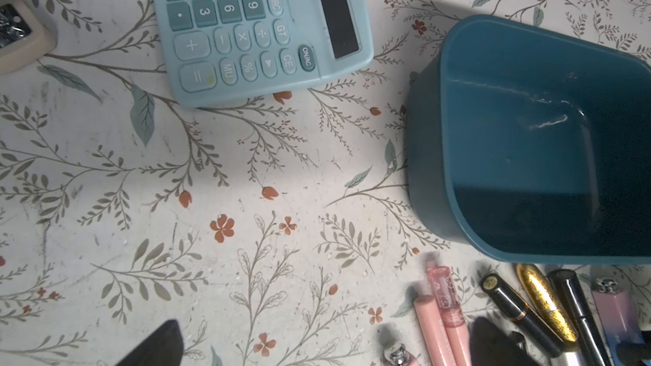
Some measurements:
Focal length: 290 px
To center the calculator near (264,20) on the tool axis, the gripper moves 4 centimeters left and 8 centimeters up.
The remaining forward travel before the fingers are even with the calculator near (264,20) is 17 centimeters.
